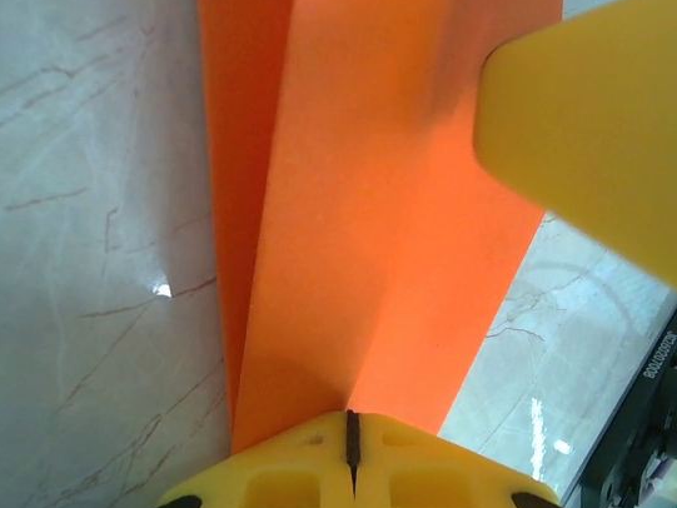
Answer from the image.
Seen from the camera, of point (672, 68) and the paper located at (369, 204) the further one is the paper located at (369, 204).
Relative to the camera, point (640, 335) is deeper than point (514, 19) by 158 mm.
Point (593, 449) is at a depth of 243 mm.
